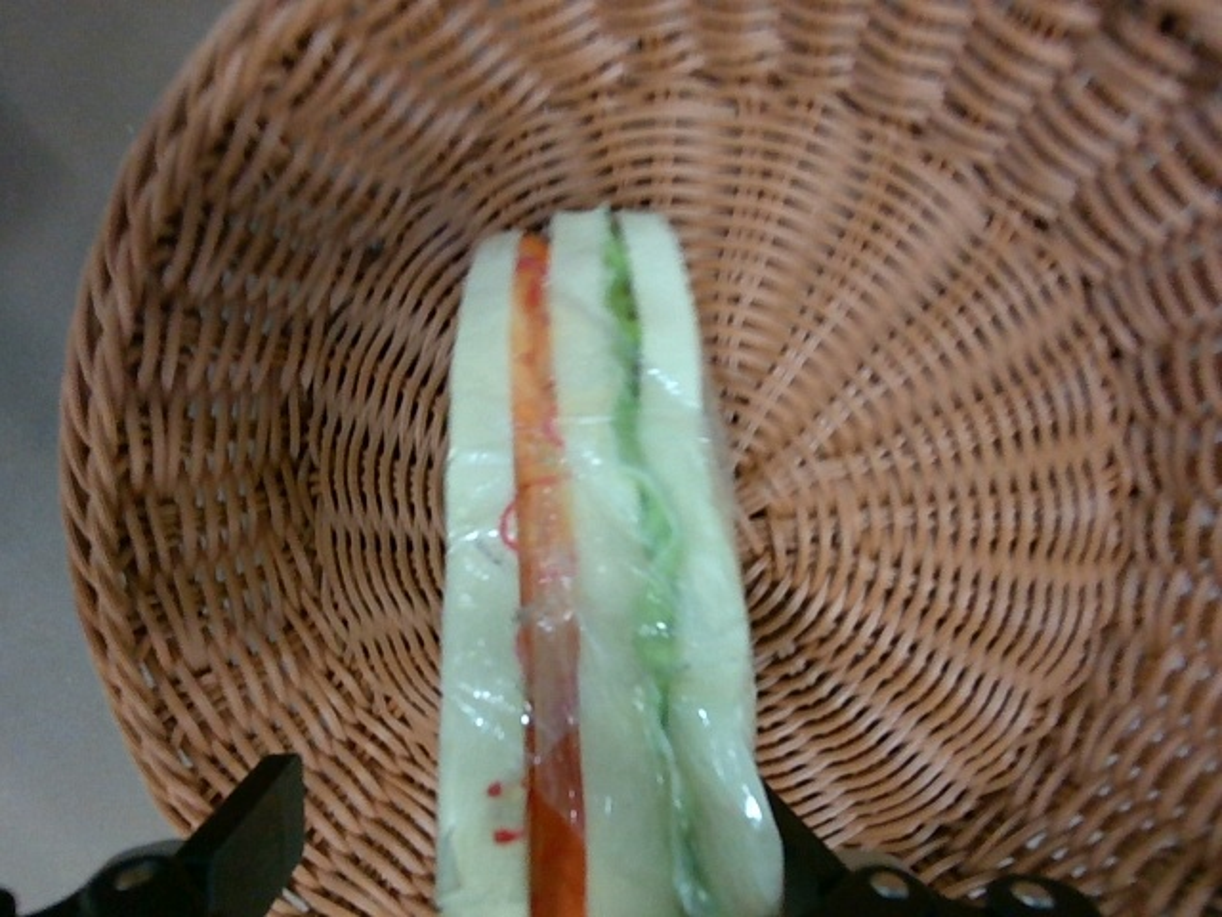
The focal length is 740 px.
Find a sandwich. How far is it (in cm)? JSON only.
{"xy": [600, 791], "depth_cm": 11.2}
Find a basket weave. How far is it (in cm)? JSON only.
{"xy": [944, 209], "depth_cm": 17.1}
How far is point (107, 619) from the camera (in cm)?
17.7
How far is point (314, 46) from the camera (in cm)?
15.0
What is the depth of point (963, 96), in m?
0.158
